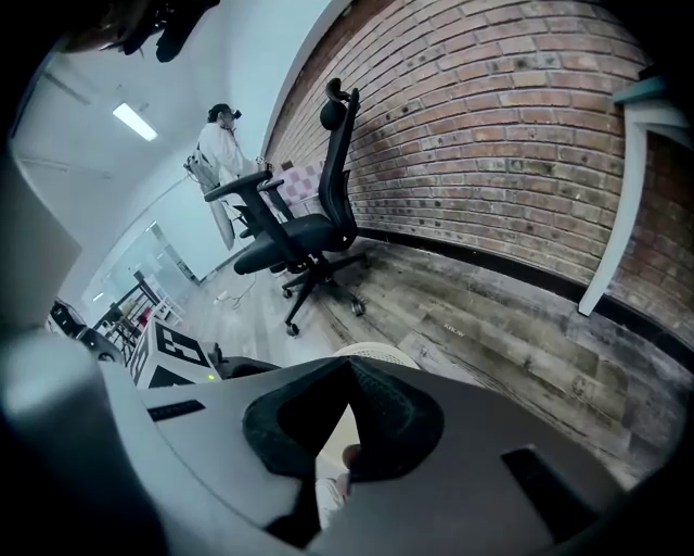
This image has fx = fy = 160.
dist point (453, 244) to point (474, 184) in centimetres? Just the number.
34.0
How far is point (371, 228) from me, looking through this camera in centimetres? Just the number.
132.7
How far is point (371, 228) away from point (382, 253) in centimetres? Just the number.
30.2
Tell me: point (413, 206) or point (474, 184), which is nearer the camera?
point (474, 184)
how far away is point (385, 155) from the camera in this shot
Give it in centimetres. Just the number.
77.4
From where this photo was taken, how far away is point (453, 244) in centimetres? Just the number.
78.4
